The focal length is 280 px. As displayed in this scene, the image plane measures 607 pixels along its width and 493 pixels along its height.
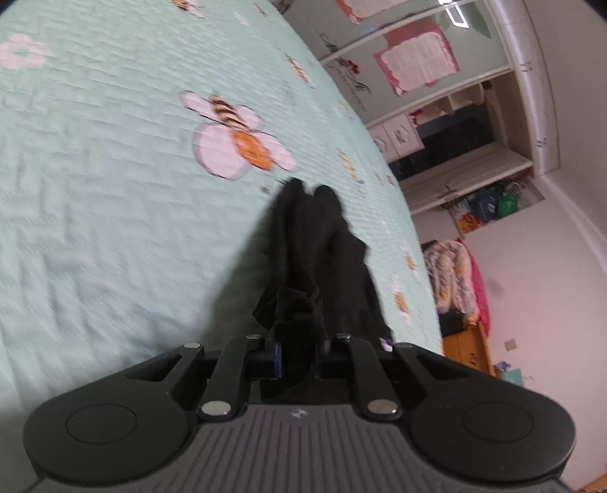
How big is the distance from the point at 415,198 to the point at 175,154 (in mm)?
3002

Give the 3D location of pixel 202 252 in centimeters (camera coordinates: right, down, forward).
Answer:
(-6.7, -0.5, 19.2)

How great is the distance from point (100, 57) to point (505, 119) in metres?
3.516

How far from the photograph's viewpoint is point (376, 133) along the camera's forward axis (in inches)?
87.64

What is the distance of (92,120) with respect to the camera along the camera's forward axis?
135 millimetres

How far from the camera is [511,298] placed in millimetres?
1864

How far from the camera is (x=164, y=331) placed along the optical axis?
144 millimetres

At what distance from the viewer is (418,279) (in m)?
0.992

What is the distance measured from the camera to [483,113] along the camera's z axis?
2.738 metres

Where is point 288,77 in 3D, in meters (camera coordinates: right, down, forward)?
(-0.023, -0.421, 0.556)

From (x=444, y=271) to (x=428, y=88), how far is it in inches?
58.93

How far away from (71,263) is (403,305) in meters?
0.682

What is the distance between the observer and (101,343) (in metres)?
0.109

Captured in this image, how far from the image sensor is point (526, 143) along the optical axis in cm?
205.7

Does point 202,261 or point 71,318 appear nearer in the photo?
point 71,318

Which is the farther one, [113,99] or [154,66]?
[154,66]

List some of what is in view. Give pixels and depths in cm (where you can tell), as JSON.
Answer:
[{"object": "mint quilted bedspread", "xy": [95, 171], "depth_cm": 13.2}, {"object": "black garment", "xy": [323, 258]}]

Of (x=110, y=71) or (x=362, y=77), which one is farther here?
(x=362, y=77)
